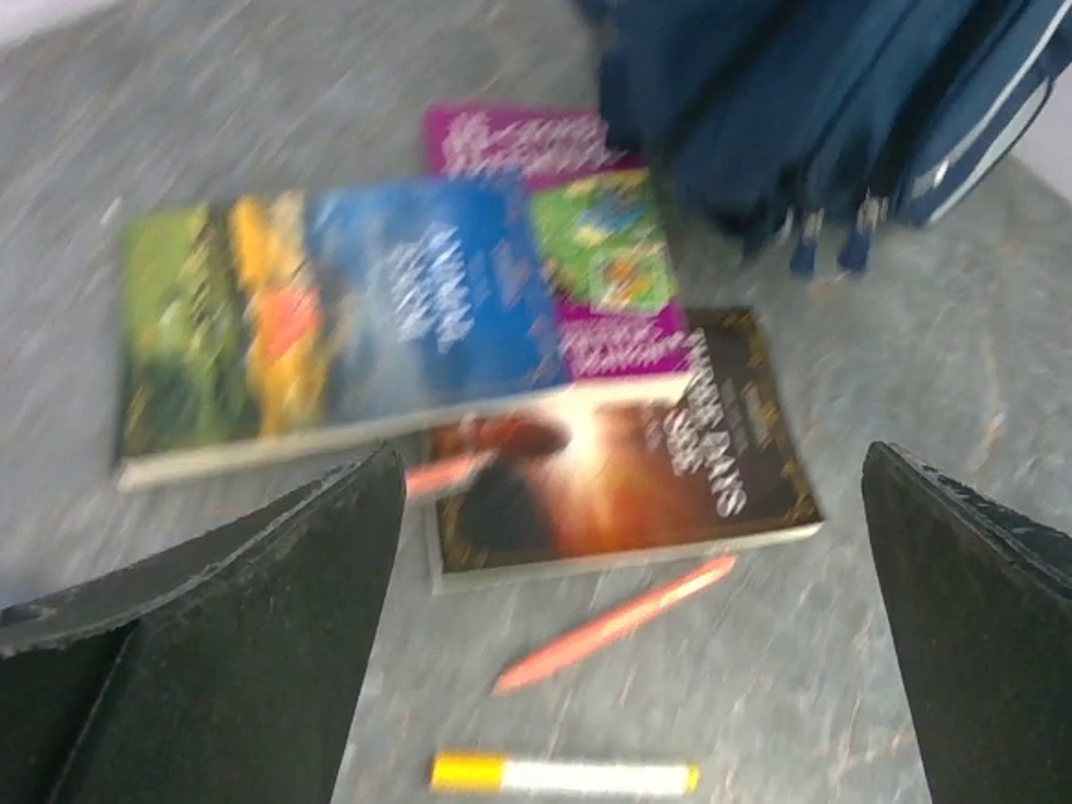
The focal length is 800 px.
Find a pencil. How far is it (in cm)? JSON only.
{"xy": [616, 624], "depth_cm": 39.8}
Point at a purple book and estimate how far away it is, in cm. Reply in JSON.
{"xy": [594, 205], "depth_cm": 47.1}
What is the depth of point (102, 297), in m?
0.398
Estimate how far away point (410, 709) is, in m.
0.359
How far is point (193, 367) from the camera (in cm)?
37.8
